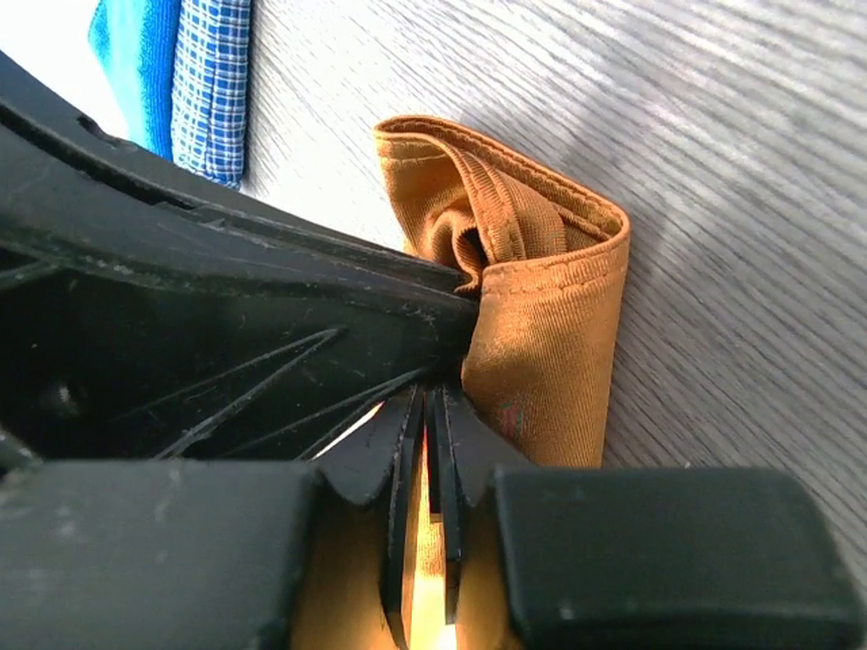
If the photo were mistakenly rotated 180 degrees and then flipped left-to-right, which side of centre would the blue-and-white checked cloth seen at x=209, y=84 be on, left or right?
left
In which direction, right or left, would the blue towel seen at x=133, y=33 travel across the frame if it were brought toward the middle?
right
